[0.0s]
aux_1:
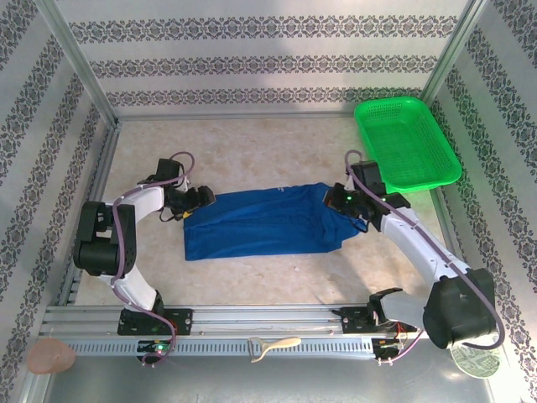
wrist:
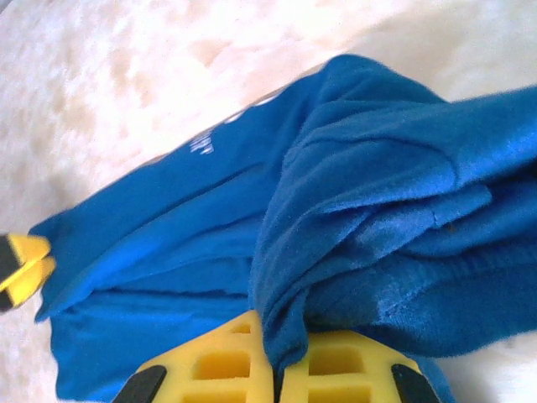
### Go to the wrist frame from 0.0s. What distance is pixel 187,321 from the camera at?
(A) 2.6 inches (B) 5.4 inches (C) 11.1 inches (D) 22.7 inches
(C)

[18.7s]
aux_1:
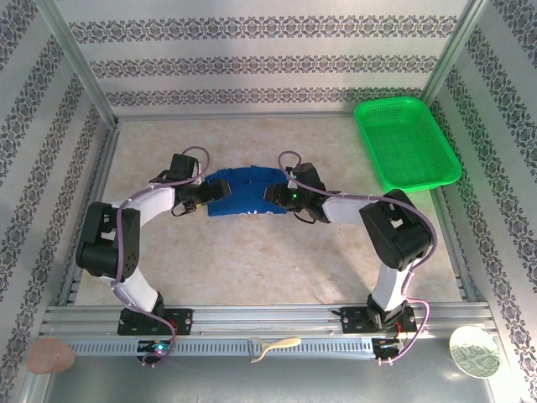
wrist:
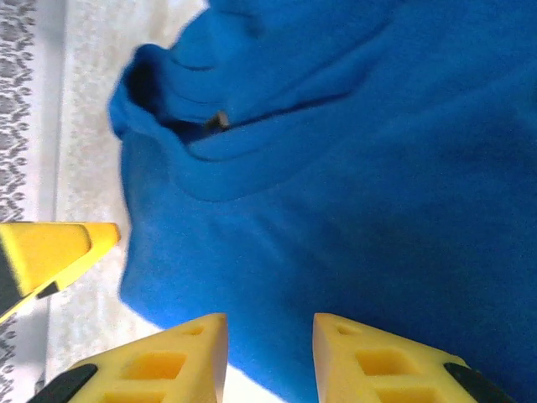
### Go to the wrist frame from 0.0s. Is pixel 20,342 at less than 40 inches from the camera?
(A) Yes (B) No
(A)

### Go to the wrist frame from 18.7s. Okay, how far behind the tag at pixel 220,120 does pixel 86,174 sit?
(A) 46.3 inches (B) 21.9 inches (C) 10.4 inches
(C)

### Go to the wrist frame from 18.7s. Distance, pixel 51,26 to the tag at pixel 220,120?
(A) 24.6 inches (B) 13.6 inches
(A)

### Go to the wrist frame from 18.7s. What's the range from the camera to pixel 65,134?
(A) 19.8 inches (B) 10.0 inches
(A)

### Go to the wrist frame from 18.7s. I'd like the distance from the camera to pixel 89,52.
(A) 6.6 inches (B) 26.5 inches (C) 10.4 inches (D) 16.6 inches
(D)

